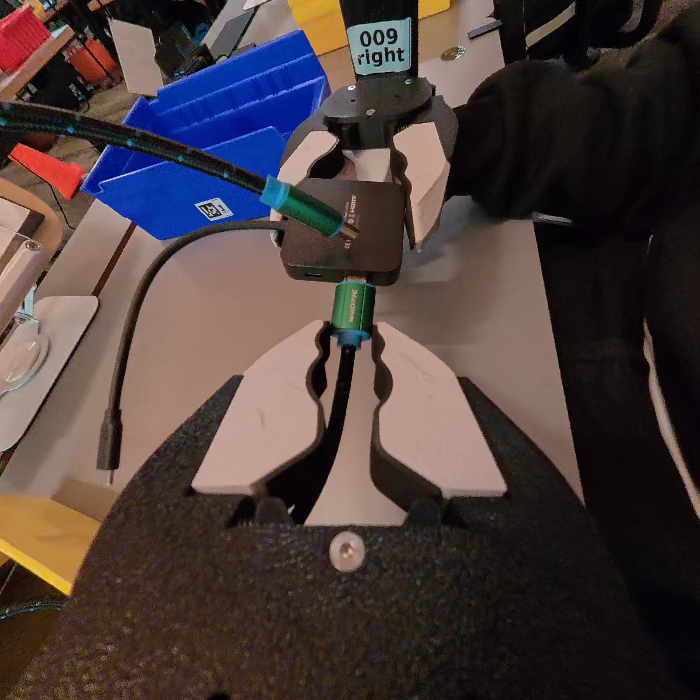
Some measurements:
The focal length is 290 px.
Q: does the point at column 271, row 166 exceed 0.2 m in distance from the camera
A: yes
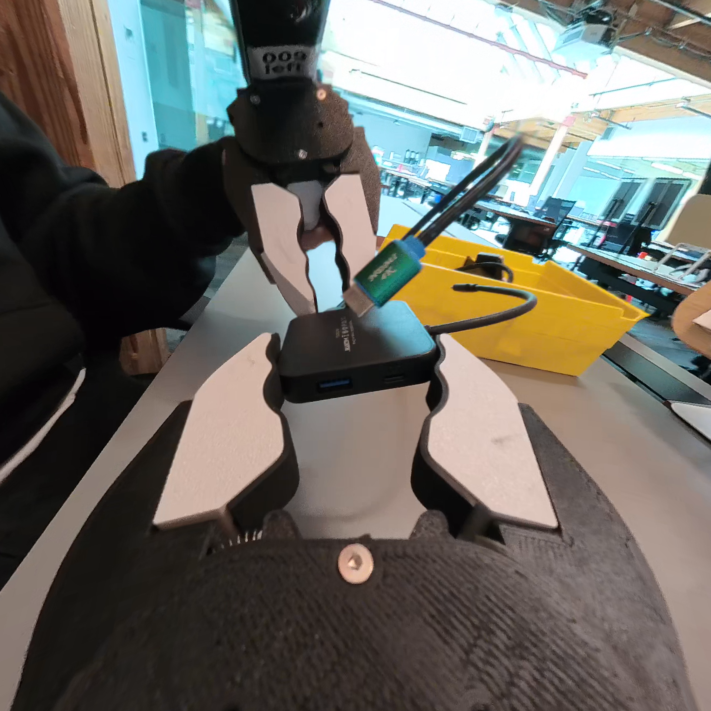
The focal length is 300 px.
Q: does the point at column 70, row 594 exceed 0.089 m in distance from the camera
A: no
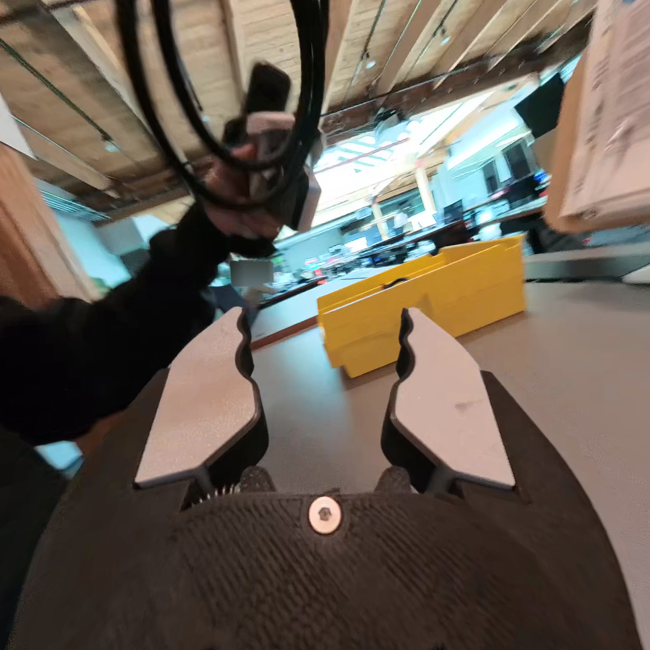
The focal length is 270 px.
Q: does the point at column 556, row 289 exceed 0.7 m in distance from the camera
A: no
